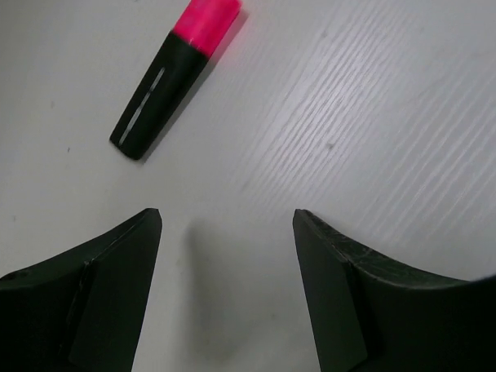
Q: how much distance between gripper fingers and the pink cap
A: 10.5 cm
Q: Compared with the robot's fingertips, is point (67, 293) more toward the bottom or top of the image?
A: bottom
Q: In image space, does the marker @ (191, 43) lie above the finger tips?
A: yes
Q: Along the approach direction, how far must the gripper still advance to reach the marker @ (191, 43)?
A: 7.8 cm
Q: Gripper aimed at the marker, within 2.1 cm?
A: no
